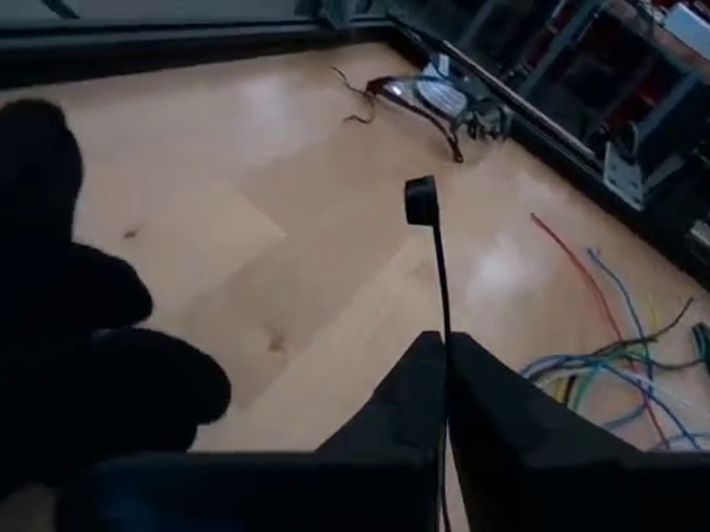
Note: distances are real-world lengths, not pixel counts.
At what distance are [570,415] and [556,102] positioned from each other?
3726 mm

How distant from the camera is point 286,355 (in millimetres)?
187

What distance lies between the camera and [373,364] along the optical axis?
0.203 m

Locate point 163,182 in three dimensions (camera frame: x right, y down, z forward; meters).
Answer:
(-0.085, -0.037, 0.223)

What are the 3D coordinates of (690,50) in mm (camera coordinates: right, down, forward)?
(1559, -1006, 2078)

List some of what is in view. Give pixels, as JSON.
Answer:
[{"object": "ziptie", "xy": [441, 281]}]

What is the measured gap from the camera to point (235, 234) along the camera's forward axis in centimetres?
22.1

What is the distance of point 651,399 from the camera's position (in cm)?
28.1

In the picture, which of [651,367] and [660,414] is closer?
[660,414]

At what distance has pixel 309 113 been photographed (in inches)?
13.04

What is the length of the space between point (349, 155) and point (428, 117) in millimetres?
125

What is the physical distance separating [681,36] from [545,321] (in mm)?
2525

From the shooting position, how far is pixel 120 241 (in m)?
0.190

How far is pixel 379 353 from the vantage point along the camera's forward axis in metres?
0.208

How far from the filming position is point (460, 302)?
26.1 centimetres

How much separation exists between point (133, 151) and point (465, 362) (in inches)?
7.81

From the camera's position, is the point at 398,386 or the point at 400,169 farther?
the point at 400,169

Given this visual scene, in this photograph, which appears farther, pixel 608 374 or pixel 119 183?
pixel 608 374
